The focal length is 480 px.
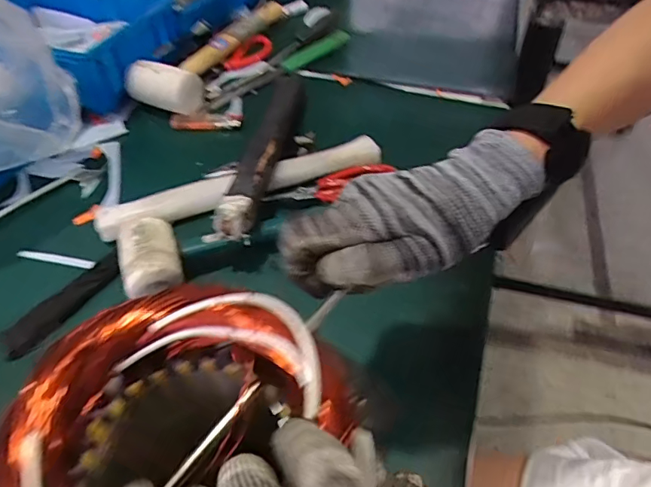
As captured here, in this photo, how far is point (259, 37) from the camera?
28.06 inches

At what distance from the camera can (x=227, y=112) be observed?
605 mm

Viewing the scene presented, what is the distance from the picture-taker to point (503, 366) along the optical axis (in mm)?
1133

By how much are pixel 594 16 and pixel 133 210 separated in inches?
25.97

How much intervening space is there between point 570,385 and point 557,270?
15.45 inches

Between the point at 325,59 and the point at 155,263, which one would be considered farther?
the point at 325,59

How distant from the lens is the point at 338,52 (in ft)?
2.363

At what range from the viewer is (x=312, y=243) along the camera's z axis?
10.02 inches

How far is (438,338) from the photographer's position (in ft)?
1.318

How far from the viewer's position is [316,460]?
0.136 meters

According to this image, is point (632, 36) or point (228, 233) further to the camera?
point (228, 233)

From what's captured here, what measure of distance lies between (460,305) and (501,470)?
22.0 centimetres

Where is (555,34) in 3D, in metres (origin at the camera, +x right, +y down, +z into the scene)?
(0.337, -0.306, 0.704)

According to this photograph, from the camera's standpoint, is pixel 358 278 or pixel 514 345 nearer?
pixel 358 278

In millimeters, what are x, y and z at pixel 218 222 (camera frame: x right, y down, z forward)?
(-92, -18, 413)

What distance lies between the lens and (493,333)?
1169mm

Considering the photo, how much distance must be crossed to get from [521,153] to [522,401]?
1.014m

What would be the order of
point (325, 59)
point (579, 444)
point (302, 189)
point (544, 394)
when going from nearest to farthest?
point (302, 189)
point (579, 444)
point (325, 59)
point (544, 394)

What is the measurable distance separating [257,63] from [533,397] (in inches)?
36.82

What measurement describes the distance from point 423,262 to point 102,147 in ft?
1.499

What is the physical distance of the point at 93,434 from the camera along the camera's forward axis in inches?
8.35

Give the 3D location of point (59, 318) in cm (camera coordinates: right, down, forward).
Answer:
(-22.6, 6.4, 40.9)

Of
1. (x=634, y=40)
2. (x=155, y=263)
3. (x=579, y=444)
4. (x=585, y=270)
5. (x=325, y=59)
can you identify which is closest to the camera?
(x=634, y=40)
